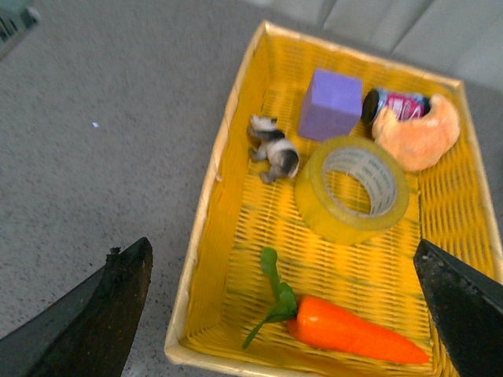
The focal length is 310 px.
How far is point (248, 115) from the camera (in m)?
0.357
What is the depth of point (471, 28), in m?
0.457
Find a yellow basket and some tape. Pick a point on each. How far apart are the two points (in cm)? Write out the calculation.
Yellow basket: at (245, 215), depth ~ 32.9 cm
Tape: at (355, 156), depth ~ 34.9 cm
Offset in the image plane ~ 13.8 cm
Depth offset = 34.9 - 32.9 = 2.0 cm
Straight-line distance = sqrt(offset in the image plane**2 + depth offset**2) = sqrt(13.8**2 + 2.0**2) = 13.9 cm
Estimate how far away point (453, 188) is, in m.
0.356
